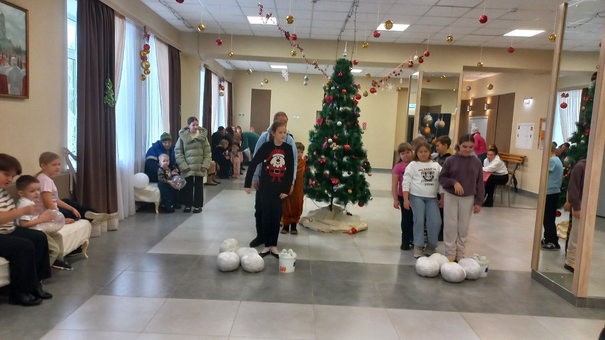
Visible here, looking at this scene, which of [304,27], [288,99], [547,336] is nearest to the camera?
[547,336]

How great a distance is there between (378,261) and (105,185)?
358 cm

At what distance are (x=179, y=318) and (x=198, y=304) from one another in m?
0.24

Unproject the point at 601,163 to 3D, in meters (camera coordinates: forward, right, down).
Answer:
(3.29, 2.45, -0.06)

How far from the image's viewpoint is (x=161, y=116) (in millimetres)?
7672

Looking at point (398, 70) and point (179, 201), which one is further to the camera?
point (398, 70)

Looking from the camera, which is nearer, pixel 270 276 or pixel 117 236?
pixel 270 276

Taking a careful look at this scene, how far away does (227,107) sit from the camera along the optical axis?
13.9 metres

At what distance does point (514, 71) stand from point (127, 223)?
868cm

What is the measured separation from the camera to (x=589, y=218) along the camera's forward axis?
132 inches

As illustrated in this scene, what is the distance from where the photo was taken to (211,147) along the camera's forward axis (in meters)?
10.8

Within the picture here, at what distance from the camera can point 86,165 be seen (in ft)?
15.8

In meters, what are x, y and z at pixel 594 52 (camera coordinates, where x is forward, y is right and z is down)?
(3.33, 2.42, -0.97)

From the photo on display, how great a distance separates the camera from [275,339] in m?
2.61

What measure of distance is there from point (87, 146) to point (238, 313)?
10.3 ft

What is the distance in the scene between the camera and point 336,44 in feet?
29.4

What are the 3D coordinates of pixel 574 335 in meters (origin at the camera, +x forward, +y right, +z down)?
(2.89, 1.96, 1.19)

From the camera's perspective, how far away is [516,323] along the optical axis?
119 inches

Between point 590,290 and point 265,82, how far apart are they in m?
7.65

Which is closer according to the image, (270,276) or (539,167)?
(270,276)

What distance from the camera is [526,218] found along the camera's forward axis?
23.5 feet

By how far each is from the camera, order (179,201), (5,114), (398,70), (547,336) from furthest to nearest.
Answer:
(398,70), (179,201), (5,114), (547,336)

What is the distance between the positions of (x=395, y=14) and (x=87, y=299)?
6.17m
